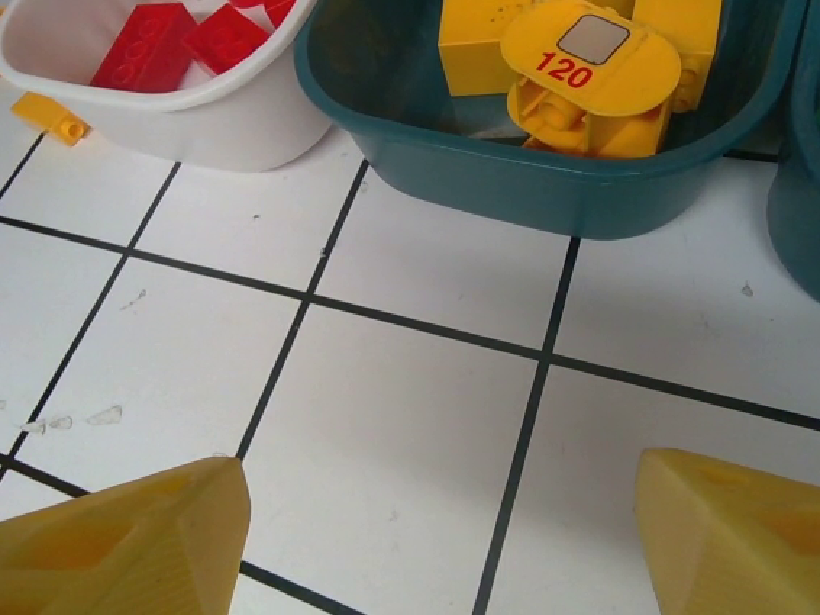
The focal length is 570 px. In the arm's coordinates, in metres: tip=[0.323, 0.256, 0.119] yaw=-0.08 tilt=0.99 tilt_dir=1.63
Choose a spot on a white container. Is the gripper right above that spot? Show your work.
White container: at (247, 118)
Going straight down, the gripper lands at: (505, 537)
Gap right in the image ~ -0.085 m
Gap up in the image ~ 0.148 m
Image right, in the arm's axes = (cos(yaw), sin(yaw)) = (cos(-0.08), sin(-0.08)) = (0.997, -0.080)
Image up, in the arm's axes = (-sin(yaw), cos(yaw)) = (0.080, 0.997)
Move = gap right * image right + gap up * image up = -0.085 * (0.997, -0.080) + 0.148 * (0.080, 0.997) = (-0.073, 0.154) m
New position = tip + move = (0.323, 0.256) + (-0.073, 0.154) = (0.250, 0.410) m
Length of the move = sqrt((-0.073)**2 + 0.154**2) = 0.170 m
Lined up (within 0.02 m)? 0.170 >= 0.02, so no
